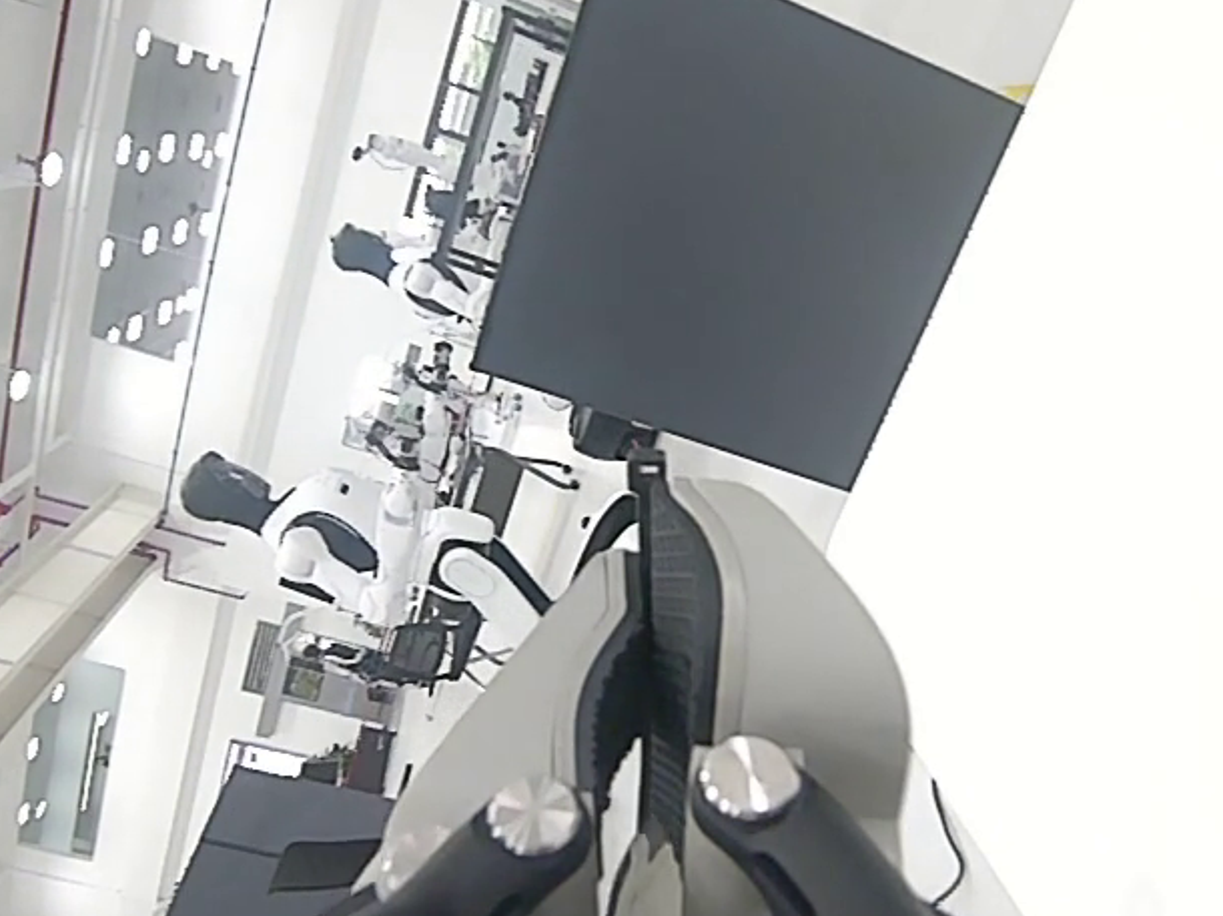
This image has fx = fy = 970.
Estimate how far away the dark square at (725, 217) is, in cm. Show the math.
Actual size ~ 69.9 cm
Edges: (635, 424), (816, 13)
Apparent size = sqrt((816 - 635)**2 + (424 - 13)**2) = 449 px
Distance = focal length * actual size / apparent size = 970 * 69.9 / 449 = 151.0 cm
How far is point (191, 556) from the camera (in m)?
6.45
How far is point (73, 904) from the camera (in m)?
6.20
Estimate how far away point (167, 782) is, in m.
6.29
